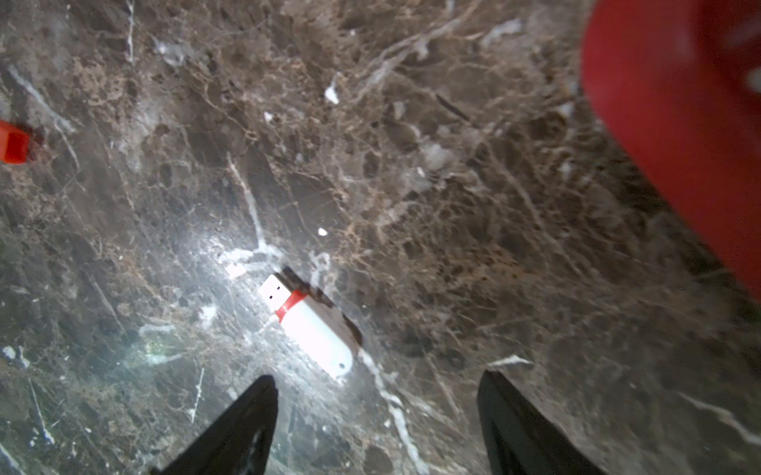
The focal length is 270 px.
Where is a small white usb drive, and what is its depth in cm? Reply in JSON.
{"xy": [323, 337], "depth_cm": 12.4}
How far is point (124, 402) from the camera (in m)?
0.159
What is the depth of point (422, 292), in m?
0.122
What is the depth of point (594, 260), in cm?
10.9
